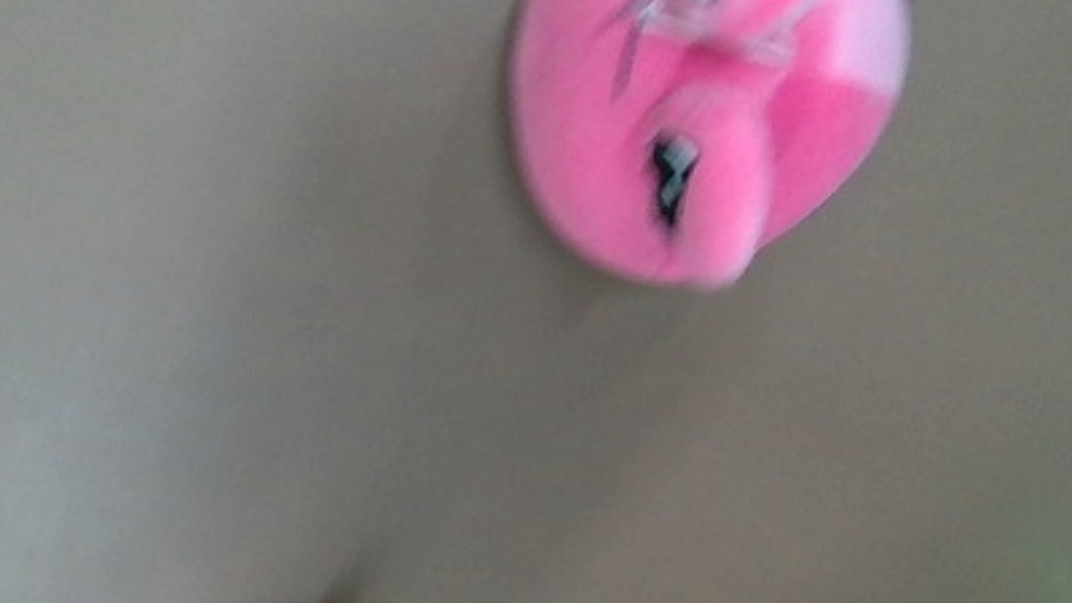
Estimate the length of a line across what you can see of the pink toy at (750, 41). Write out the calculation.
Real size ≈ 15.2 cm
Edges: (518, 41), (907, 41)
Size in the image = 907 − 518 = 389 px
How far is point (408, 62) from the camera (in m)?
0.483
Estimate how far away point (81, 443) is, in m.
0.581
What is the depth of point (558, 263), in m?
0.538
